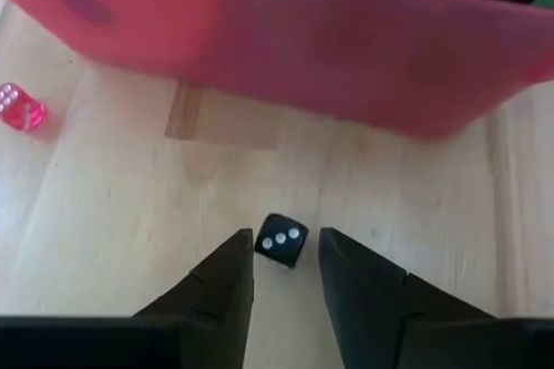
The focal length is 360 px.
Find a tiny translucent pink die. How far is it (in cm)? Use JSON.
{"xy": [17, 106], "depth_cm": 13.6}
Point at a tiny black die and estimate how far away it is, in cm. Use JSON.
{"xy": [281, 242], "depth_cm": 11.1}
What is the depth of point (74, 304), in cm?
12.1
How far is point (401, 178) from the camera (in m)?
0.12
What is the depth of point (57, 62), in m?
0.15
